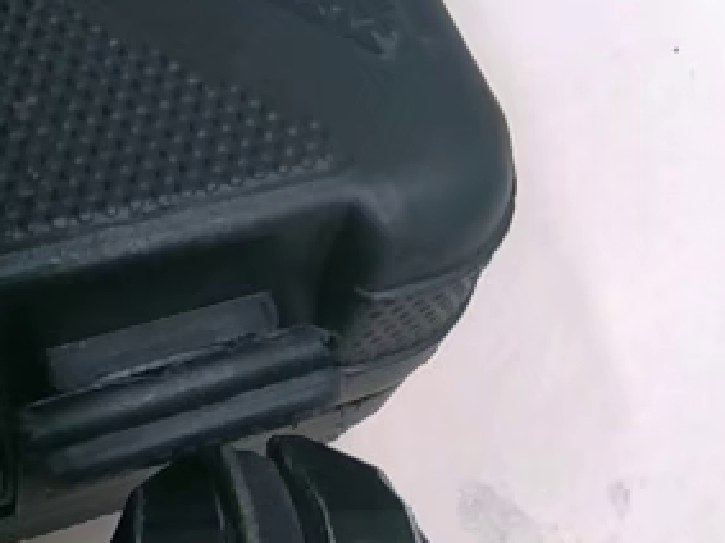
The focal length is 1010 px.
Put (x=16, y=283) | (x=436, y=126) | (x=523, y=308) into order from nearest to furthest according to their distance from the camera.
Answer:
(x=16, y=283)
(x=436, y=126)
(x=523, y=308)

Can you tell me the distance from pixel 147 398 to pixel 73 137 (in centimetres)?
2.2

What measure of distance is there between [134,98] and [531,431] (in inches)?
3.25

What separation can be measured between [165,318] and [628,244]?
0.315ft

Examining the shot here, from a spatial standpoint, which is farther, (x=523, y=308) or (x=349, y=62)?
(x=523, y=308)

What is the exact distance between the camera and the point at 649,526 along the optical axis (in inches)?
5.56

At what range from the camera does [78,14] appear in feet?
0.270

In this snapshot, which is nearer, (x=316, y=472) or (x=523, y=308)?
(x=316, y=472)

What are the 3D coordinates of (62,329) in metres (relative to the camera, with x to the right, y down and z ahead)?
(-0.024, 0.005, 0.077)

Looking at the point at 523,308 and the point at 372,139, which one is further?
the point at 523,308

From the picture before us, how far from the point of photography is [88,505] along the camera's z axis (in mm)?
94

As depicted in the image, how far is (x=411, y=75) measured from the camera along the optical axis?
9.3 cm

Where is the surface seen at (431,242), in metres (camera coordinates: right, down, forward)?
(0.006, -0.002, 0.088)

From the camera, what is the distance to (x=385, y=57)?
0.304 ft

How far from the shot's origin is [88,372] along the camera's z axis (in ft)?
0.262

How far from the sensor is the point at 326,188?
0.084 meters

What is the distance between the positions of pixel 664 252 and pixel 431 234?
0.275ft

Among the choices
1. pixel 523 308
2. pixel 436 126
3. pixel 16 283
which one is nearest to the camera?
pixel 16 283

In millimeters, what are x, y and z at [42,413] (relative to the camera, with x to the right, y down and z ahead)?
(-26, 11, 78)

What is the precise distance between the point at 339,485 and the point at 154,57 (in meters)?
0.038

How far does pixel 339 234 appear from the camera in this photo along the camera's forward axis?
0.284 ft

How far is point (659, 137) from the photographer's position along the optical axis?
0.172 metres
